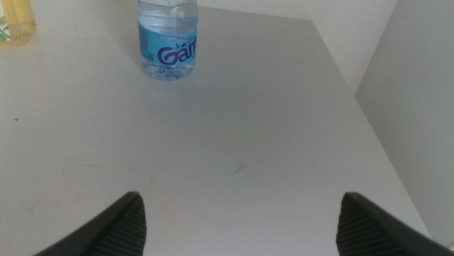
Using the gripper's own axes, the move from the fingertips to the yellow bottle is 11 inches to the left, 2 inches up and 13 inches forward.
